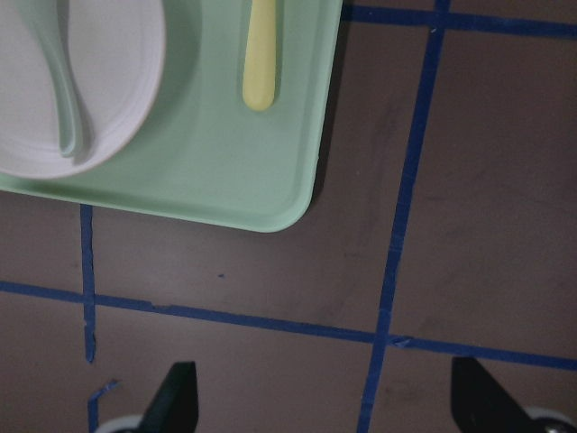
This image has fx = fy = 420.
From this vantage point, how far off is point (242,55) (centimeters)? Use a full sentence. The distance between the lens and point (242,55) is 28.7 centimeters.
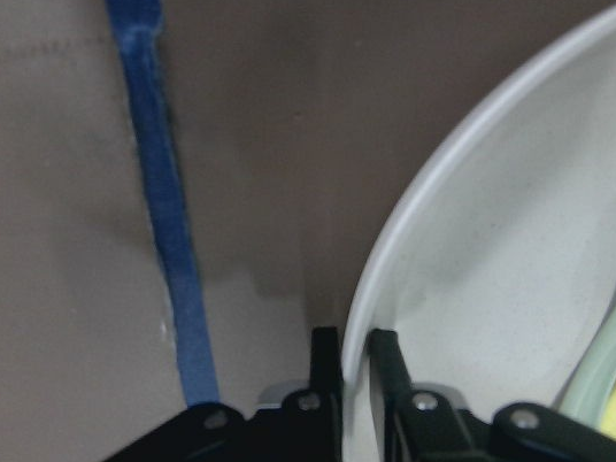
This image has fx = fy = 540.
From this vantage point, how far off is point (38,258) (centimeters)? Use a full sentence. The distance between the lens and point (38,258) is 12.8 centimeters.
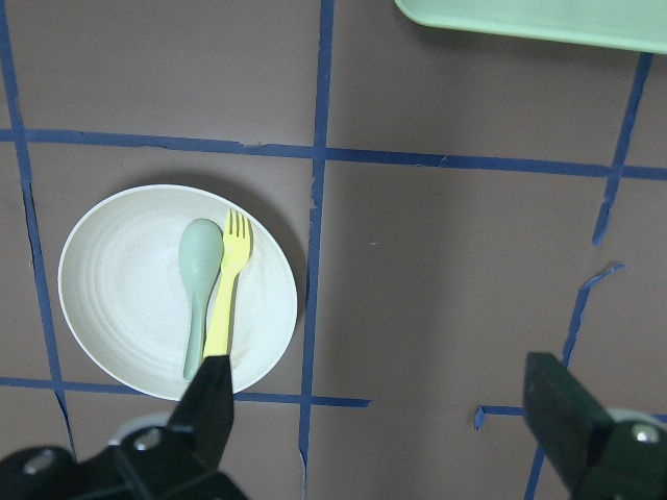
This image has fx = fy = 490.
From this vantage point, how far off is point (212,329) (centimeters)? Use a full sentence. The distance between the lens and point (212,329) is 42.8 centimeters.
